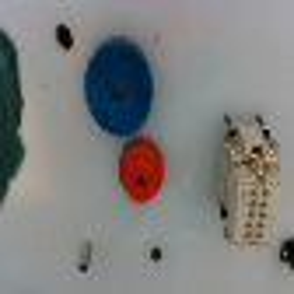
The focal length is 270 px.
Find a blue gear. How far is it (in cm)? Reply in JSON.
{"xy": [117, 85], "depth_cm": 24.8}
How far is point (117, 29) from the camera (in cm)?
25.7
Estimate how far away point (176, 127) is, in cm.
28.9
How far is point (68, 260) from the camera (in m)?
0.356
